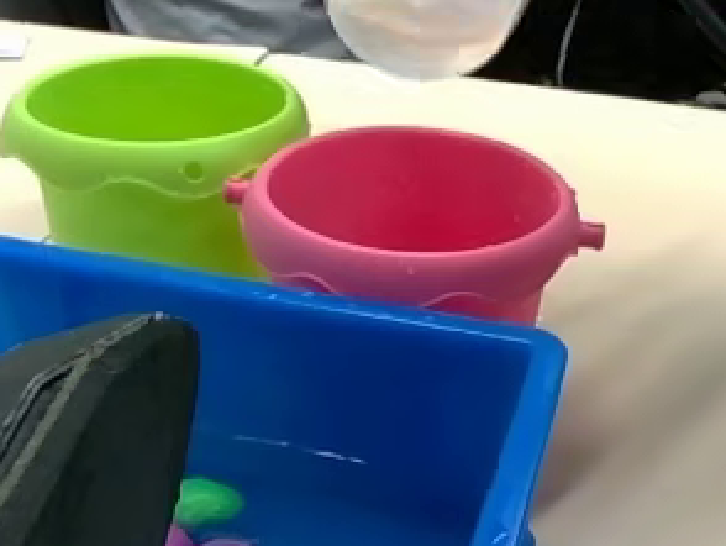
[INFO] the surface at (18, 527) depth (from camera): 61 mm
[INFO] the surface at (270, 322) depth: 284 mm
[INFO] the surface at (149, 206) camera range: 351 mm
